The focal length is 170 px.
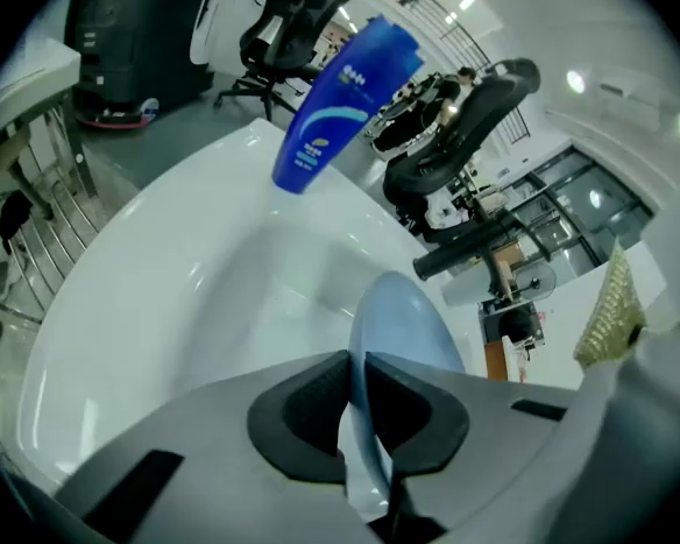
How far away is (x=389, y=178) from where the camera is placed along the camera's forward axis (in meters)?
0.709

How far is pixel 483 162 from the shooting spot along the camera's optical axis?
3576 mm

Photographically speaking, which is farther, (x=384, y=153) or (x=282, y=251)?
(x=384, y=153)

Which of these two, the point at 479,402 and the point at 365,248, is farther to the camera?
the point at 365,248

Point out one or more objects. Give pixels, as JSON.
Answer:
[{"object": "plate", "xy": [401, 323]}]

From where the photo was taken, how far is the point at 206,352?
105mm

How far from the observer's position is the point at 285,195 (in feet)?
0.598

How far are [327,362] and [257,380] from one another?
0.125ft

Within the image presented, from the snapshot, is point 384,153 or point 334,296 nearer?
point 334,296

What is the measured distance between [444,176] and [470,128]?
0.205 metres

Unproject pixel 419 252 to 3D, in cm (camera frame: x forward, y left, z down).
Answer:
(32.3, -15.6, -3.9)

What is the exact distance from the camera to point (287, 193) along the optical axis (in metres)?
0.184

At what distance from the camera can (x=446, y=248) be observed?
0.846ft

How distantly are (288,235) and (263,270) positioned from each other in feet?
0.149

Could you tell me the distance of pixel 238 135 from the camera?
0.161 meters

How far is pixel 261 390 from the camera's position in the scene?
0.063 metres

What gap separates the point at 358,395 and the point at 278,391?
0.057 meters

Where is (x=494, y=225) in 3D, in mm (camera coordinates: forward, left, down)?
(198, -223, -67)
